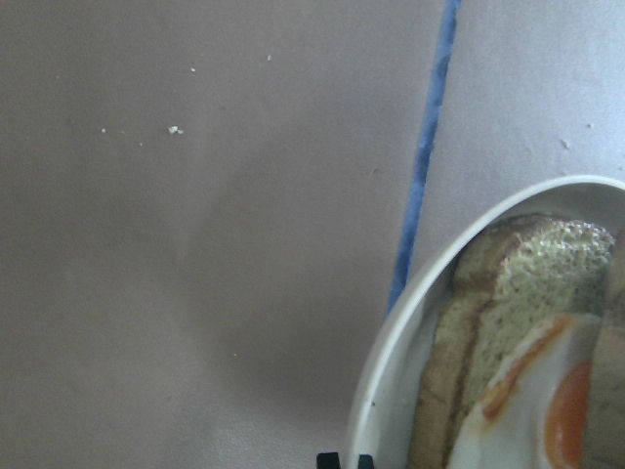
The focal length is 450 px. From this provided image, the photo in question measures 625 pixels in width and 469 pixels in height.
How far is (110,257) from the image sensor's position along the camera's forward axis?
17.5cm

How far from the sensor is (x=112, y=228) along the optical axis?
17.4 cm

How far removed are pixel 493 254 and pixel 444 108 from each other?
4.35 inches

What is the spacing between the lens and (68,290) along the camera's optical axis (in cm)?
17.0

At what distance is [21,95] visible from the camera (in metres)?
0.154

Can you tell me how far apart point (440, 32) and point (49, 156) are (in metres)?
0.188

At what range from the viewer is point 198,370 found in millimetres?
199

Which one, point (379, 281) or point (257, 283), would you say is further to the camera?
point (379, 281)

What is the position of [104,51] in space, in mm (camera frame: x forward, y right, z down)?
(163, -75, -67)

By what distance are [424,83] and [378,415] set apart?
0.160m

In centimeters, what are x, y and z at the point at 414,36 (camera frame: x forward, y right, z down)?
(22.2, 5.0, -9.8)

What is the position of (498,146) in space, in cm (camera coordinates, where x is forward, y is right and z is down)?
(26.1, 10.6, -5.2)

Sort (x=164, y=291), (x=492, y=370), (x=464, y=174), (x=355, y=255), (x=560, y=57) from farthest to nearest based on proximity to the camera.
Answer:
(x=560, y=57) > (x=464, y=174) > (x=355, y=255) > (x=164, y=291) > (x=492, y=370)

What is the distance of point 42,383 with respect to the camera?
17.1cm

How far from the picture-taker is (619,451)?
0.453 feet

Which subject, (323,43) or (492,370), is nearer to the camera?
(492,370)

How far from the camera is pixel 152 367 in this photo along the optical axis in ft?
0.622

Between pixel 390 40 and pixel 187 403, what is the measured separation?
191 millimetres

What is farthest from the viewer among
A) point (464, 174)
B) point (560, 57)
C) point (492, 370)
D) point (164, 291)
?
point (560, 57)

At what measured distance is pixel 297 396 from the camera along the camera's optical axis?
0.225m

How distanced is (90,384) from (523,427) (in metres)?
0.162

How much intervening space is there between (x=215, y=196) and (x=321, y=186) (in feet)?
0.166

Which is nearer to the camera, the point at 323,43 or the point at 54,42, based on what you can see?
the point at 54,42
